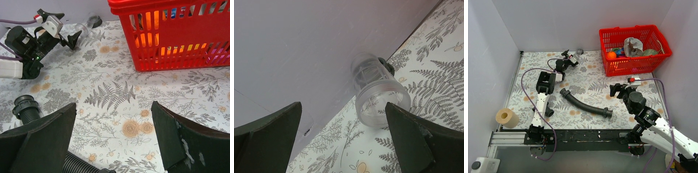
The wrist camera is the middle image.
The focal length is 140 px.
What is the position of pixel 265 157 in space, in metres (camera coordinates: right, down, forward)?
(-0.049, 0.041, 0.081)

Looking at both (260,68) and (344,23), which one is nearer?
(260,68)

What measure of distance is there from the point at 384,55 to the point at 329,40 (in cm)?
10.9

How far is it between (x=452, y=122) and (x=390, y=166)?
0.071 metres

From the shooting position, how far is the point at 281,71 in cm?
21.8

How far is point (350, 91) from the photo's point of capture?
10.66 inches

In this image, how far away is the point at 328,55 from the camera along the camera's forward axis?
0.236m

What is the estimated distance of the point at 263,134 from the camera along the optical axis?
80 millimetres

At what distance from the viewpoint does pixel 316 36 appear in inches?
8.65

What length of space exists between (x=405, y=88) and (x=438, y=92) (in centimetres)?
4.0

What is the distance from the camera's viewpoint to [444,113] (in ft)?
0.457

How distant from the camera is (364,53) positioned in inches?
10.01

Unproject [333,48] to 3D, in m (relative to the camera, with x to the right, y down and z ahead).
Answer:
(-0.026, -0.062, 0.235)

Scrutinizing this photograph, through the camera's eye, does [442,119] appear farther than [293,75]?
No

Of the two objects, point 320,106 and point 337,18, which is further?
point 320,106

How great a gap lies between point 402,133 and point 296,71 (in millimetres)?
180

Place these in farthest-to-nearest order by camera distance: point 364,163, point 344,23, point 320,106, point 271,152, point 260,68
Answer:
point 320,106 > point 344,23 > point 260,68 > point 364,163 > point 271,152

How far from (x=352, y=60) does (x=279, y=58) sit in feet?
0.383

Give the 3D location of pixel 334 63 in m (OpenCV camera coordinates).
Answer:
(-0.025, -0.038, 0.244)

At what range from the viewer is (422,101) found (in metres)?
0.161

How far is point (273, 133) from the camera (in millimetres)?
91

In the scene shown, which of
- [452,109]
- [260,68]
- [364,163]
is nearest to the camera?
[452,109]
